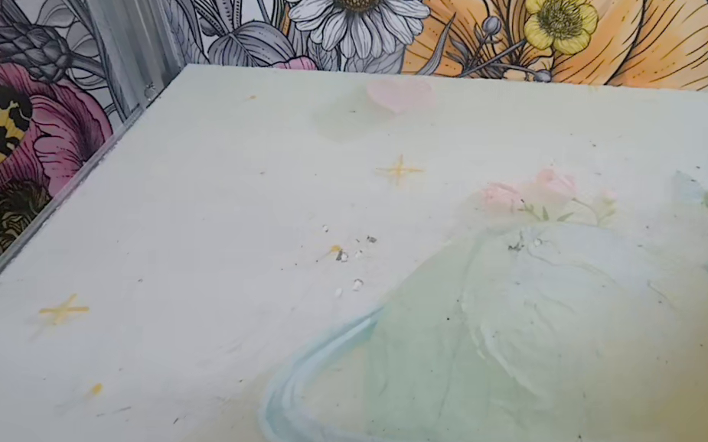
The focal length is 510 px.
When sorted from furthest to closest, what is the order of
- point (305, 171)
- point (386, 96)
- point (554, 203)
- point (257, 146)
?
point (386, 96)
point (257, 146)
point (305, 171)
point (554, 203)

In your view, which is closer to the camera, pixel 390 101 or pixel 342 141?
pixel 342 141

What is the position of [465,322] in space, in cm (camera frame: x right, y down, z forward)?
(5.8, 4.8, 25.7)

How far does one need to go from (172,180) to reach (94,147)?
0.14 m

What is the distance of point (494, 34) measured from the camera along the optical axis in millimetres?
422

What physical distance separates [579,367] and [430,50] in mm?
300

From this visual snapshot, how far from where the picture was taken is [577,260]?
27.5 cm

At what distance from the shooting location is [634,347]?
23.2 centimetres

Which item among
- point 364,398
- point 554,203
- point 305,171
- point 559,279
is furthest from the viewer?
point 305,171

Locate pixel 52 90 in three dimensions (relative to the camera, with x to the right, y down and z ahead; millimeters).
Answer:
(-219, -91, 415)

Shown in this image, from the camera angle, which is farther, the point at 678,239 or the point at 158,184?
the point at 158,184

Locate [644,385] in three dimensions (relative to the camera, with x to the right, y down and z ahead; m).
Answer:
(0.131, 0.069, 0.218)

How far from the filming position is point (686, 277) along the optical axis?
256 mm

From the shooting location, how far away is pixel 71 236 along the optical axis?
33.3 cm

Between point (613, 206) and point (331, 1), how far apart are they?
281 mm

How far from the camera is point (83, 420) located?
0.807 feet

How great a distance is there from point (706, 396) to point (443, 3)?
1.078 feet

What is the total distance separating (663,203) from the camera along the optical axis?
0.30 m

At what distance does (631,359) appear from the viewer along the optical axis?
227 mm

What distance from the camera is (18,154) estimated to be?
15.51 inches

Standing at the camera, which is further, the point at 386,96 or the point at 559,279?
the point at 386,96

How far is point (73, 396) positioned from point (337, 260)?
135 mm

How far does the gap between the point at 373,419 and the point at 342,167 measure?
174mm
